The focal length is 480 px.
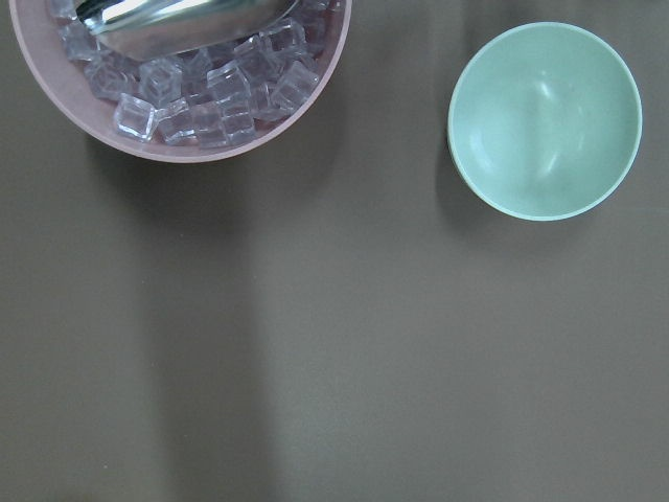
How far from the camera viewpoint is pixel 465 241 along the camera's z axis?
15.38 inches

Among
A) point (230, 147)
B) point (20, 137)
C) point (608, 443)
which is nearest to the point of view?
point (230, 147)

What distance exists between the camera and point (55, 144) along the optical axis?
376 millimetres

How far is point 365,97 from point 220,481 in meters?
0.333

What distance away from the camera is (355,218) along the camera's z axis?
0.387 m

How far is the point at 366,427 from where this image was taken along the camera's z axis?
0.398 meters

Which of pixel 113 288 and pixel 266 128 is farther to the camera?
pixel 113 288

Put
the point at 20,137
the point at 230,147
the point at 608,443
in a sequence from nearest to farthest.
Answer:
the point at 230,147 < the point at 20,137 < the point at 608,443

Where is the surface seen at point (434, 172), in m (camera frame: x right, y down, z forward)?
(0.079, -0.062, 0.386)

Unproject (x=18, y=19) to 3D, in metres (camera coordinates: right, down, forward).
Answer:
(-0.188, -0.136, 0.284)

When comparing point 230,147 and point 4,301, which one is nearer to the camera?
point 230,147

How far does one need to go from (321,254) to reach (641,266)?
0.262 meters

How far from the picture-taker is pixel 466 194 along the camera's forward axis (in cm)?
38.8

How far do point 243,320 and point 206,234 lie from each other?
7.5 centimetres

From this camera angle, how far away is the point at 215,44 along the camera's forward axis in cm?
31.3

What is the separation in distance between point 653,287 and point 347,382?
0.264 m

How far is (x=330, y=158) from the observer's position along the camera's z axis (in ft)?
1.257

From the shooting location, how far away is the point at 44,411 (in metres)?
0.390

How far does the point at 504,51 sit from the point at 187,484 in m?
0.415

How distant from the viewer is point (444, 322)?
1.294ft

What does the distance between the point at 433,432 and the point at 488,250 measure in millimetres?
157

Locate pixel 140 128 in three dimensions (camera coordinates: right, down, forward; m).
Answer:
(-0.129, -0.080, 0.320)
